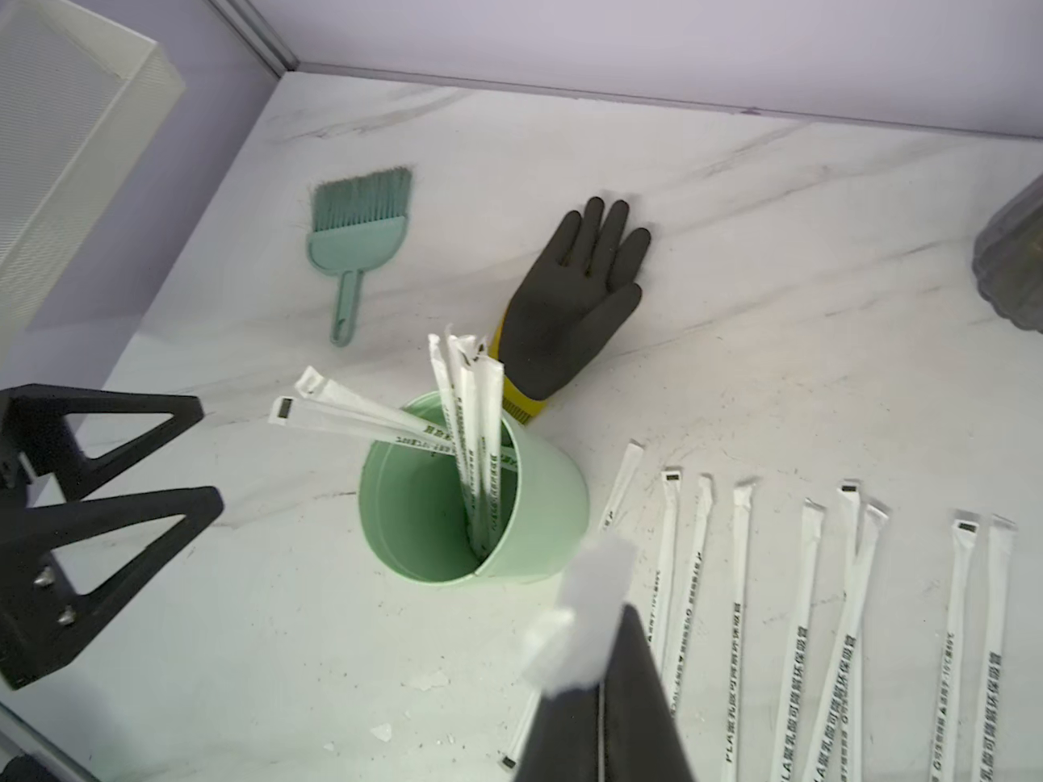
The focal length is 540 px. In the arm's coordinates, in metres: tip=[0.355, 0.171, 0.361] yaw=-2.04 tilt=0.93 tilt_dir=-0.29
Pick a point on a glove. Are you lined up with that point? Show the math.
Glove: pixel (575, 300)
Spot straight below the gripper: (703, 614)
Error right in the picture ≈ -0.094 m
Error up in the picture ≈ 0.237 m
Picture right, in the arm's axes = (cos(yaw), sin(yaw)) = (cos(-2.04), sin(-2.04)) = (-0.452, -0.892)
Picture up, in the arm's axes = (-sin(yaw), cos(yaw)) = (0.892, -0.452)
Move = error right × picture right + error up × picture up = -0.094 × (-0.452, -0.892) + 0.237 × (0.892, -0.452) = (0.254, -0.023) m
Target = tip + move = (0.355, 0.171) + (0.254, -0.023) = (0.609, 0.148) m
Distance to move = √(0.254² + (-0.023)²) = 0.255 m
Lined up (within 0.02 m)? 0.255 ≥ 0.02, so no
